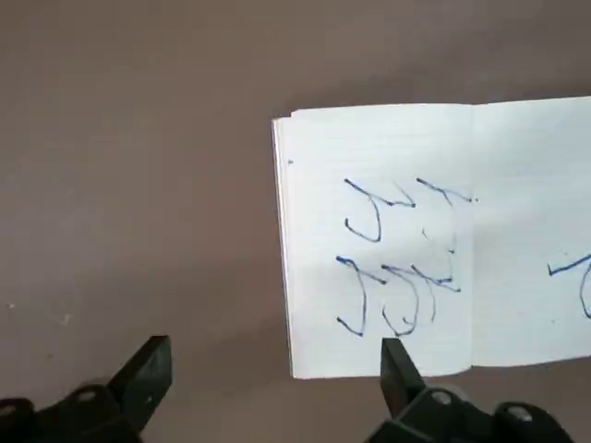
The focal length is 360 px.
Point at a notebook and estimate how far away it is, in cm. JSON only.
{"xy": [436, 231], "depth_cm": 27.5}
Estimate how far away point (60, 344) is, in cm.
29.5
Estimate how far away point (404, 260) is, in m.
0.278
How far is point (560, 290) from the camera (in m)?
0.283
